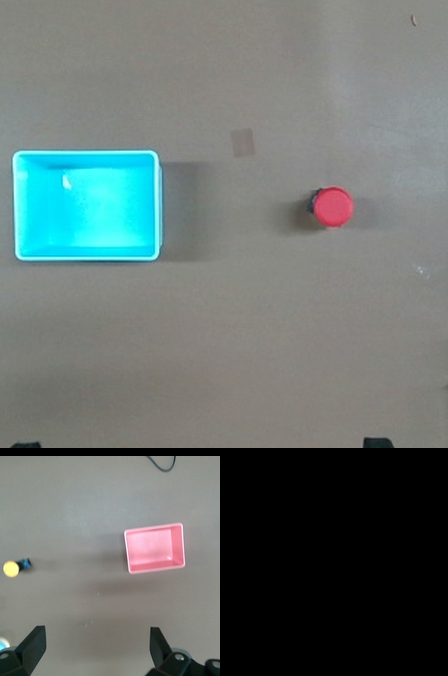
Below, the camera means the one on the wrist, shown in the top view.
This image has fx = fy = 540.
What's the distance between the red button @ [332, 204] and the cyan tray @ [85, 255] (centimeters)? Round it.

26

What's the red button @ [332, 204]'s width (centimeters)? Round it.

4

